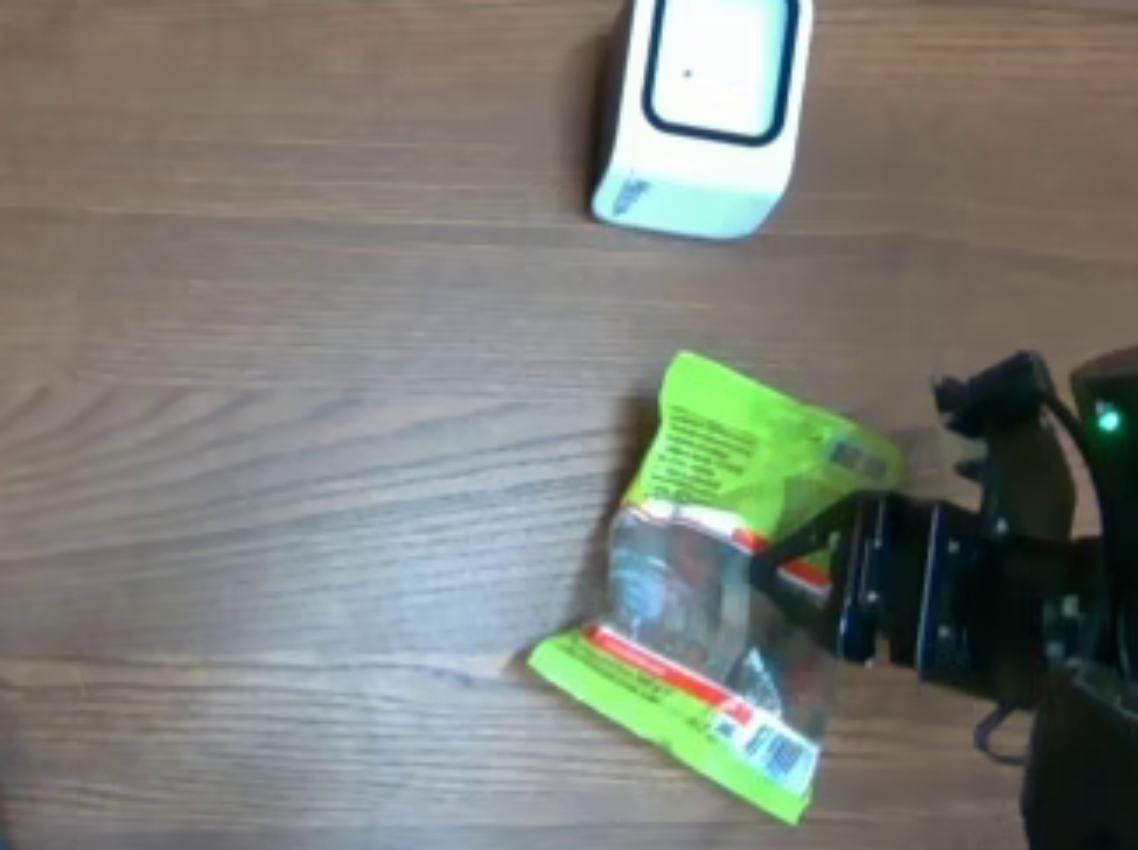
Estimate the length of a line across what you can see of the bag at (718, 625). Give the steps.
Real size: about 18.0 cm
Edges: (660, 747), (822, 410)
Apparent size = sqrt((822 - 660)^2 + (747 - 410)^2) = 374 px
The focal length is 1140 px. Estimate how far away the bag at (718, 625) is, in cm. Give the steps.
Depth = focal length * real size / apparent size = 1140 * 18.0 / 374 = 54.9 cm
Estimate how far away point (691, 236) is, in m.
0.603
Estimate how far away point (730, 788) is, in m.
0.509
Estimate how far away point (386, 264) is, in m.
0.574
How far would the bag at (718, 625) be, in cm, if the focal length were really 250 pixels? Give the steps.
Depth = focal length * real size / apparent size = 250 * 18.0 / 374 = 12.0 cm
